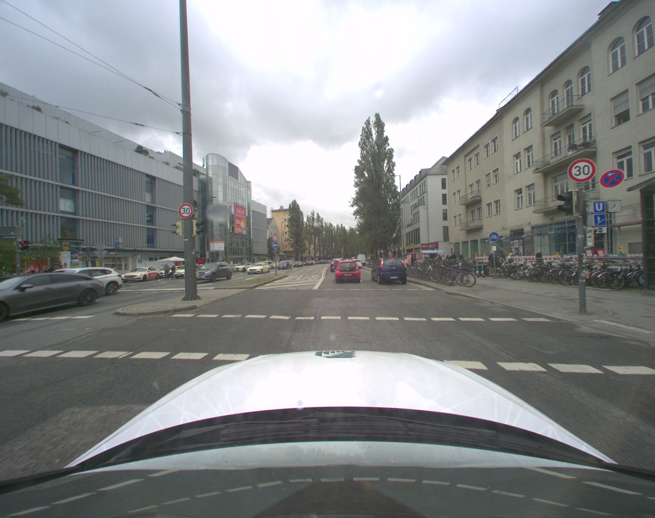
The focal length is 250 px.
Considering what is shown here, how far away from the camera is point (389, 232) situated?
47004mm

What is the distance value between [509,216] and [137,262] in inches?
2241

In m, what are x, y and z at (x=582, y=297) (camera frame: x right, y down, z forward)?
(8.18, 1.27, 8.01)

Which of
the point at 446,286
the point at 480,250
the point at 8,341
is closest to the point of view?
the point at 8,341

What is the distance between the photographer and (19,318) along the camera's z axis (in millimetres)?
7746

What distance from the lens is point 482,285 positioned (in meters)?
12.2

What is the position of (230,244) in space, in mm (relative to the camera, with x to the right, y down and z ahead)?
(-23414, -3008, 56212)

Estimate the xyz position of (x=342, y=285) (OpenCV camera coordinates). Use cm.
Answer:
(62, 164, 1444)

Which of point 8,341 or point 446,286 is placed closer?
point 8,341

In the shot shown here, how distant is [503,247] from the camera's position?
28.3m

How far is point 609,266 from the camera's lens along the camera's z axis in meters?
10.9

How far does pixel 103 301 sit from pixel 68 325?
4.49 m

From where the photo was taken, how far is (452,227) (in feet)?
140

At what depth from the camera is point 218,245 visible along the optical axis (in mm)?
53530

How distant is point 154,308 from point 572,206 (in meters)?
30.1

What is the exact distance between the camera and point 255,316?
6.80m

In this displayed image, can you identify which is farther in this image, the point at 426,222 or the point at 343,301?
the point at 426,222

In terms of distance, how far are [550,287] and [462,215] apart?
1270 inches

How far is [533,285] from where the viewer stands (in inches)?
437

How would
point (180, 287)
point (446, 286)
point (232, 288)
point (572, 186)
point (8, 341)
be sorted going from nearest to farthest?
point (8, 341)
point (446, 286)
point (232, 288)
point (180, 287)
point (572, 186)

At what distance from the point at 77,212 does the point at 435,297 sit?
47.0 metres

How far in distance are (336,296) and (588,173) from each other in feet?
27.3

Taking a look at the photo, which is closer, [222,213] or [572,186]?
[572,186]
